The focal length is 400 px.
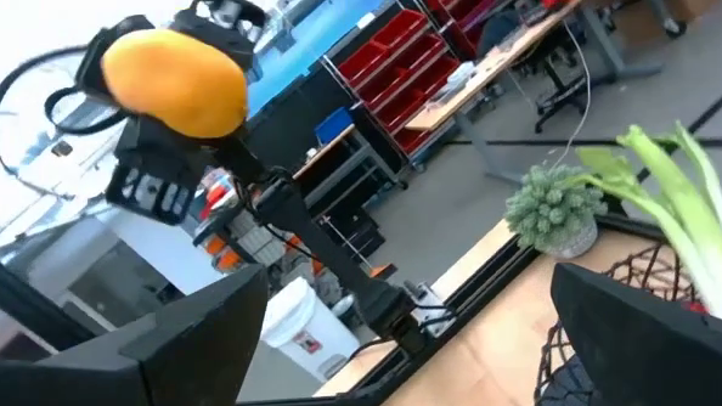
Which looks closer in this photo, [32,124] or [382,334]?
[382,334]

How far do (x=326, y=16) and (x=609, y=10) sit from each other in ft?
9.181

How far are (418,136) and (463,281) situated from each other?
3901 mm

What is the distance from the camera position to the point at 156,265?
5060mm

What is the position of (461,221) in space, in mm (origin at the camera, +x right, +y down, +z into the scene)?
(754, 143, 2928)

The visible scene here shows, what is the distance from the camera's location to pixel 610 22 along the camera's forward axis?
314.6 cm

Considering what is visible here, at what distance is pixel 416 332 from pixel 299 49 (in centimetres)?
435.2

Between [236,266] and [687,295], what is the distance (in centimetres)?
250.3

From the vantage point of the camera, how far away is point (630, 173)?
40.4 cm

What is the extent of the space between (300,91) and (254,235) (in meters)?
2.346

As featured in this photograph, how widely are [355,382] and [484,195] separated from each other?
96.65 inches

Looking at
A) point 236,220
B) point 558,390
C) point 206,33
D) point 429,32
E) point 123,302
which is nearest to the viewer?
point 206,33

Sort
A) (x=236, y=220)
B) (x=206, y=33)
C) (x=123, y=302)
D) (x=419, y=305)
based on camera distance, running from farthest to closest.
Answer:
1. (x=123, y=302)
2. (x=236, y=220)
3. (x=419, y=305)
4. (x=206, y=33)

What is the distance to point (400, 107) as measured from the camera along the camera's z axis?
14.469 ft

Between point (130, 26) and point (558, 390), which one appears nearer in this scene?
point (130, 26)

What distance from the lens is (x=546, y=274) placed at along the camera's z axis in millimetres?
645

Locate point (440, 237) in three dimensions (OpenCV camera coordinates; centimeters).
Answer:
(60.9, 26.5, 297.9)

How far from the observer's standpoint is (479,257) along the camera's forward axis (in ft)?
2.647

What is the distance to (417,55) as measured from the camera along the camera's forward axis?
14.269 feet

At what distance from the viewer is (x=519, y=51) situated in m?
2.463

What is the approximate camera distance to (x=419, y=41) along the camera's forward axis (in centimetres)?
433.3

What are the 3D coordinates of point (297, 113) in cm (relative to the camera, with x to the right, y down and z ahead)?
(-72.0, -101.1, 449.7)

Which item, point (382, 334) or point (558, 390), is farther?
point (382, 334)
